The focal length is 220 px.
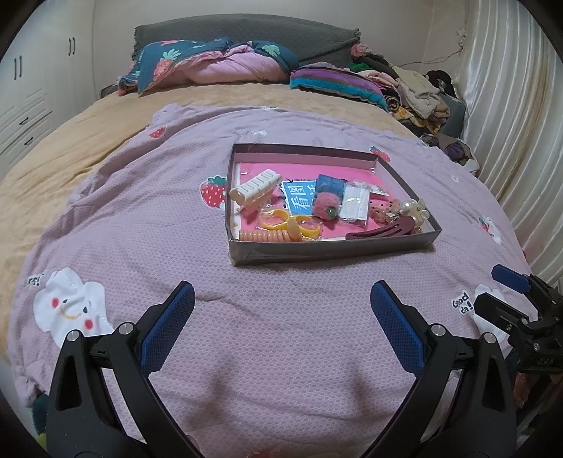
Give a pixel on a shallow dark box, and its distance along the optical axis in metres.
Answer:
(334, 248), 0.231 metres

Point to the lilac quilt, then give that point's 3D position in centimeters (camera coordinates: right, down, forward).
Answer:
(158, 218), at (-16.3, -0.8, 25.8)

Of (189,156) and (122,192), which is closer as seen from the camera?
(122,192)

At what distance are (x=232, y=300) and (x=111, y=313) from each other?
137 millimetres

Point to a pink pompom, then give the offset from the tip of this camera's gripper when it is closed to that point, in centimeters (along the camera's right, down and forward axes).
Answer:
(326, 206), offset (5.8, -5.8, 14.4)

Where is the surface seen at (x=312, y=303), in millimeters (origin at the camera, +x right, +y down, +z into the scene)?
(32, 80, 208)

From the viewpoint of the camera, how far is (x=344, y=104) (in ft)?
3.071

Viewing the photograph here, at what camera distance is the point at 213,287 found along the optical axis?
0.204 meters

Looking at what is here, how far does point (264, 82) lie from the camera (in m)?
1.149

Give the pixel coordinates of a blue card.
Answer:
(299, 197)

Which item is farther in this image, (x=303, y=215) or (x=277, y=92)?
(x=277, y=92)

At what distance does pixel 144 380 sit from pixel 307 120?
26.25 inches

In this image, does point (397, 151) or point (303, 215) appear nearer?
point (303, 215)

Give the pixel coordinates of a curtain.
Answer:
[510,123]

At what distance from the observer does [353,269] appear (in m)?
0.241

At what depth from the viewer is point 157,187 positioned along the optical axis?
30.1cm

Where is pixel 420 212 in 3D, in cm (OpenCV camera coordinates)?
(20.6, -1.8, 27.3)

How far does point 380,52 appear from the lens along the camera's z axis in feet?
4.905

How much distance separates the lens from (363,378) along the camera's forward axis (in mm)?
151

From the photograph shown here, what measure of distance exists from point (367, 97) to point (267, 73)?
612 mm

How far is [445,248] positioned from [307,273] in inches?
9.92

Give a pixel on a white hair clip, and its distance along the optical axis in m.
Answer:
(255,186), 0.271 m

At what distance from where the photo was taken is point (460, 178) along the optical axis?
1.698ft
